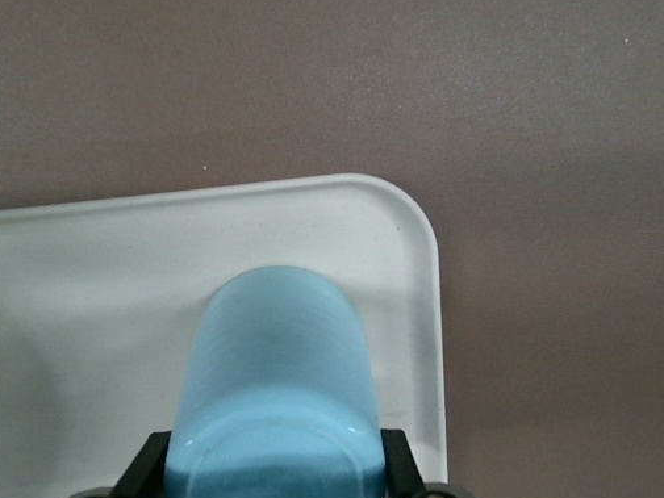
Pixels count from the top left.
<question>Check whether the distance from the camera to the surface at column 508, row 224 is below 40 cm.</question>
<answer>yep</answer>
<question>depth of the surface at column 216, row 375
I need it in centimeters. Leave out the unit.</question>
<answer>13.6</answer>
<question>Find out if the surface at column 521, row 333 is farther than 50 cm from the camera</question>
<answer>nope</answer>
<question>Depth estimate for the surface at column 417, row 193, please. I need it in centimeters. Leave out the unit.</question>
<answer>19.8</answer>
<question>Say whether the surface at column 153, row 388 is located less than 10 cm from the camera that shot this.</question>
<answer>nope</answer>
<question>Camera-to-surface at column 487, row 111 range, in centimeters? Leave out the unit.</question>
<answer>19.5</answer>
